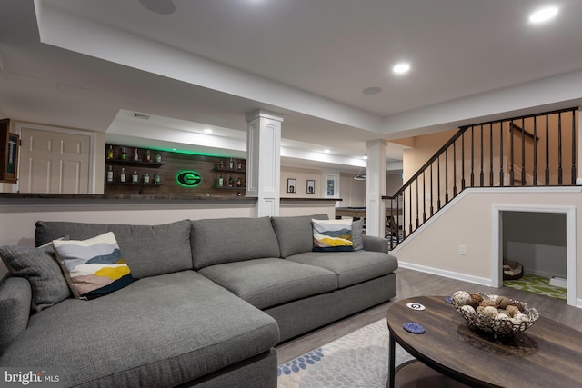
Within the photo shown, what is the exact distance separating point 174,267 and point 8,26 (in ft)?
6.62

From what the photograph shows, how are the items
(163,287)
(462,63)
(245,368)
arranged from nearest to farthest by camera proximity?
(245,368) → (163,287) → (462,63)

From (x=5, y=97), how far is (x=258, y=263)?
371 cm

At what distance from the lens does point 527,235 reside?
176 inches

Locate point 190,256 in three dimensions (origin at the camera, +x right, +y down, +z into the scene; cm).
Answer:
(-85, 53, 238)

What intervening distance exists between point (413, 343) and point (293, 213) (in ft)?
9.24

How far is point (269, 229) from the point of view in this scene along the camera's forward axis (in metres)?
2.94

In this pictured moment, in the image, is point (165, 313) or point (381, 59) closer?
point (165, 313)

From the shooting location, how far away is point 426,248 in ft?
14.5

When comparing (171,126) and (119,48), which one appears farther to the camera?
(171,126)

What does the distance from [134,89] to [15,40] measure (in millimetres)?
935

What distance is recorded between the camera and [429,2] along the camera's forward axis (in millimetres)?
2023

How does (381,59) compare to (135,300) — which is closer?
(135,300)

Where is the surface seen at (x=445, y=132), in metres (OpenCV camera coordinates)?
(3.08, -1.24, 5.66)

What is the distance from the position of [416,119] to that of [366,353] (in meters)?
3.53

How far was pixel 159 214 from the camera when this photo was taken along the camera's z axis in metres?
2.85

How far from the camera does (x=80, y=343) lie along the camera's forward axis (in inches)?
44.4

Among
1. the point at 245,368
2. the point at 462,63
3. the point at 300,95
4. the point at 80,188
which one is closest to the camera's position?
the point at 245,368

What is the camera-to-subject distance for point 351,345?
2100 millimetres

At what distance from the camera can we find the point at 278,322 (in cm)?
206

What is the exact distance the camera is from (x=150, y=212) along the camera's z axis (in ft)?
9.16

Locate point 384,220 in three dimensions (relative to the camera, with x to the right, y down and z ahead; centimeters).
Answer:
(168, 48, 510)

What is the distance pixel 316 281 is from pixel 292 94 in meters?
2.35
